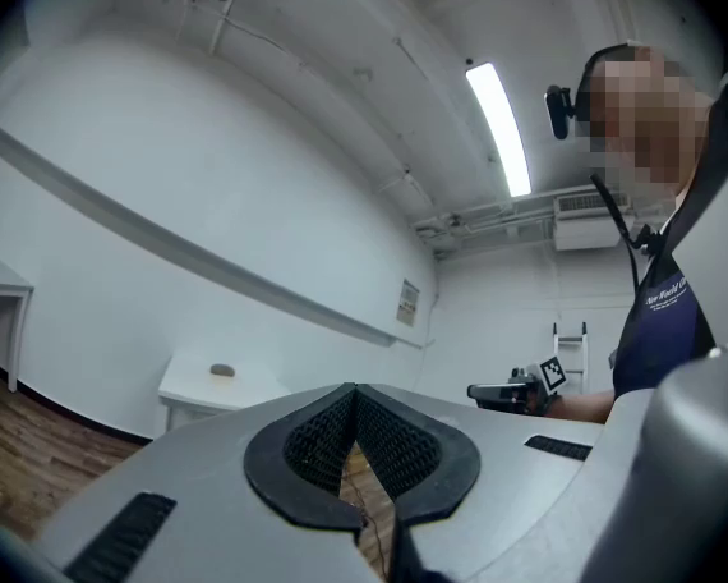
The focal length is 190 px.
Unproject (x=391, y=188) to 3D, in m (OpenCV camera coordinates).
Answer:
(0.377, -1.366, 2.380)

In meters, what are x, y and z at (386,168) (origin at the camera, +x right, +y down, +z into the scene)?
(0.286, -1.491, 2.099)

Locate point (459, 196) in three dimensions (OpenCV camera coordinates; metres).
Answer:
(1.355, -1.336, 2.431)

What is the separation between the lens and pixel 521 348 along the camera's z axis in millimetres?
2181

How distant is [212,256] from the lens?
123.1 centimetres

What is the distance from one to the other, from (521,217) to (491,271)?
94.7 centimetres

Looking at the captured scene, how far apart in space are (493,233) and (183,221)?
156.67 inches

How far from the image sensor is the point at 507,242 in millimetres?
2716

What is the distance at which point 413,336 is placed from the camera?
9.319 ft

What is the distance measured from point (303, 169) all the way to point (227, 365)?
6.125 ft

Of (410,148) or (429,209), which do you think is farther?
(429,209)

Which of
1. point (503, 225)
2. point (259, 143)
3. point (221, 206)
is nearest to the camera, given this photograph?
point (221, 206)

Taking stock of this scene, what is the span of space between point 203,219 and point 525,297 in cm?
373.0

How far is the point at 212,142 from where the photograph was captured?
101.0 centimetres

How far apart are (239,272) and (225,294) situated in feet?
0.690

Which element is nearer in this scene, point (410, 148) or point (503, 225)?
point (410, 148)

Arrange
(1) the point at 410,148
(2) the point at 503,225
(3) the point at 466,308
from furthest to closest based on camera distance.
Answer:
(3) the point at 466,308, (2) the point at 503,225, (1) the point at 410,148

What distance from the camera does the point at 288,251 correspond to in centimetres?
151.7

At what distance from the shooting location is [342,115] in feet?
5.137

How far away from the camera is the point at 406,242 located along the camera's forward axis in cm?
280.0

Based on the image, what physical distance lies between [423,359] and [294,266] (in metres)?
2.517

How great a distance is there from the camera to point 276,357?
157.8 centimetres
